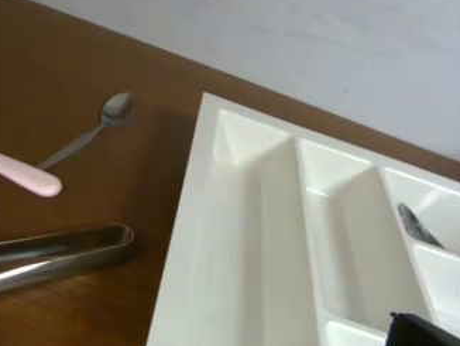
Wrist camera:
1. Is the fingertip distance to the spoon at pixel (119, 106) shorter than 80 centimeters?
Yes.
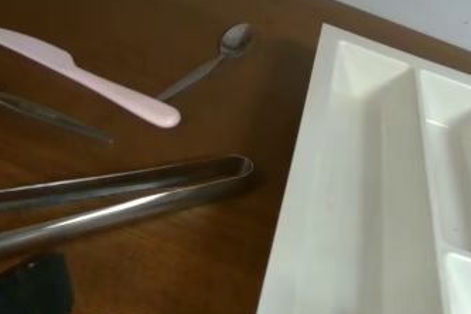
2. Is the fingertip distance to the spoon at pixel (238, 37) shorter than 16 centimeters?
No.
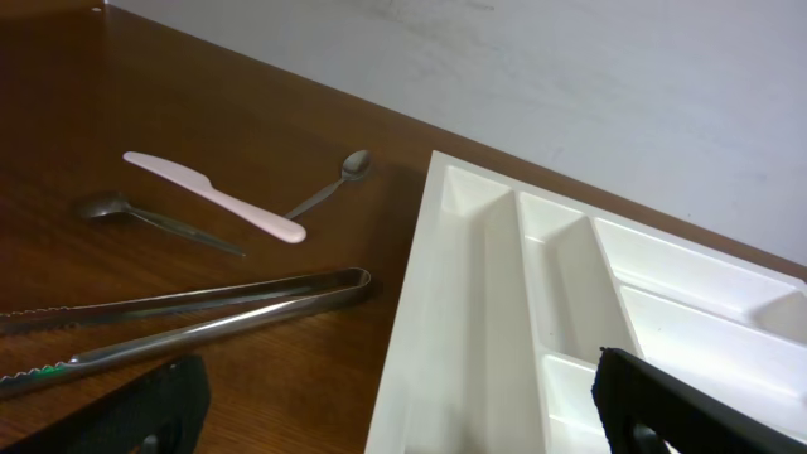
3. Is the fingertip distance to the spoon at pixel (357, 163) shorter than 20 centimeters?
No.
